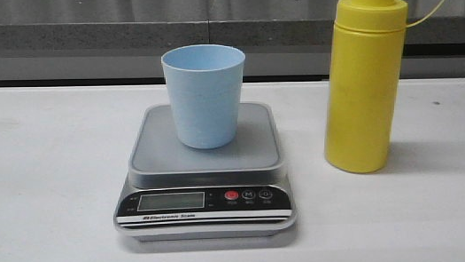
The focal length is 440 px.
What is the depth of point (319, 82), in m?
0.660
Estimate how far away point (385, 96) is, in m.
0.404
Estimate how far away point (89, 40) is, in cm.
63.1
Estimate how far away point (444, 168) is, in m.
0.439
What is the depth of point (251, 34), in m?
0.635
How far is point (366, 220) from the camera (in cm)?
37.0
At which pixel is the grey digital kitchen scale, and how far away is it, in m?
(174, 190), 0.377 m
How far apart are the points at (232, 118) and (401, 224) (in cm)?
17.1
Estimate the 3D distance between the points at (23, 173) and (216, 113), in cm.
21.7
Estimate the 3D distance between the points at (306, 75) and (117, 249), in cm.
42.2
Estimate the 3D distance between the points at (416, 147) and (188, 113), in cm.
26.3
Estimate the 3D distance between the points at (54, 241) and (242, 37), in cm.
38.9
